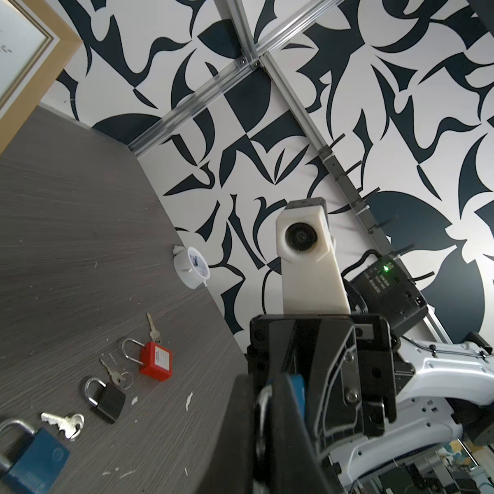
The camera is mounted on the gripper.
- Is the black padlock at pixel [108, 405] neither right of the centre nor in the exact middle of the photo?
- Yes
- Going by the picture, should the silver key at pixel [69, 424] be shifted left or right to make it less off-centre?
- Right
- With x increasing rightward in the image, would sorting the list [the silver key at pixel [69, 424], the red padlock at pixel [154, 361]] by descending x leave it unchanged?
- No
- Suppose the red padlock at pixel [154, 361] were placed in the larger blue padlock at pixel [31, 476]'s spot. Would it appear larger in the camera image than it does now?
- Yes
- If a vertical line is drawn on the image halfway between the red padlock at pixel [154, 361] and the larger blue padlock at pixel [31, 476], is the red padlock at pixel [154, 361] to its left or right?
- Right
